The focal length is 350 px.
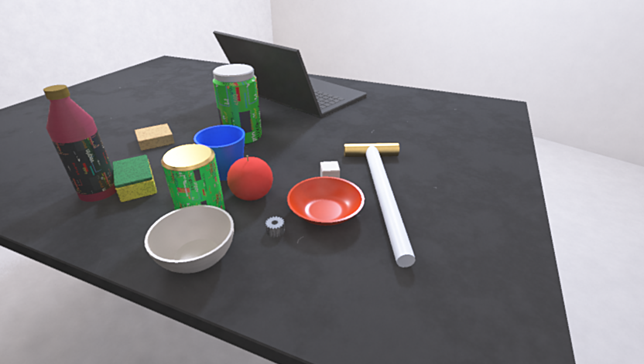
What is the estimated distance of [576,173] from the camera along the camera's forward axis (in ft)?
7.211

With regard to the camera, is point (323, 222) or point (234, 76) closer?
point (323, 222)

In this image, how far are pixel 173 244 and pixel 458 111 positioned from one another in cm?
76.6

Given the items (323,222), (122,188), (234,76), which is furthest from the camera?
(234,76)

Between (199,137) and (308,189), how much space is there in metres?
0.227

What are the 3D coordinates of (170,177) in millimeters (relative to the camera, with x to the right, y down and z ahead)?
(-212, -7, 495)

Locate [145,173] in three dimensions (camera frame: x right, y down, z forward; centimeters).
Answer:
(-30.4, -1.5, 60.9)

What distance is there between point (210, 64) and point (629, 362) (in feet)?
5.886

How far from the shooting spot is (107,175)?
1.966 feet

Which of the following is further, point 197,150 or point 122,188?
point 122,188

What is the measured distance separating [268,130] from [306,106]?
0.128m

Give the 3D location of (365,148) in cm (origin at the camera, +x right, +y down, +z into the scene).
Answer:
(8.9, -6.7, 71.3)

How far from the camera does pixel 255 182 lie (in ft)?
1.848

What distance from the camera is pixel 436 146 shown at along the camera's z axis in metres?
0.769

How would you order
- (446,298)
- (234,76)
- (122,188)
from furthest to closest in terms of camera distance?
(234,76) → (122,188) → (446,298)

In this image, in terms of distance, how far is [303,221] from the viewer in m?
0.559

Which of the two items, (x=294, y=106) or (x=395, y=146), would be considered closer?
(x=395, y=146)

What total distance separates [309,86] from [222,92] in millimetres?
207

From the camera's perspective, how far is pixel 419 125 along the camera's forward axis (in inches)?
33.77

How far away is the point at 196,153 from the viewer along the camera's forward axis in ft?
1.693

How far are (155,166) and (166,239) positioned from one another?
0.256 metres

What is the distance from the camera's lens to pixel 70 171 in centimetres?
56.8

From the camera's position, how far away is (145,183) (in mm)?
600
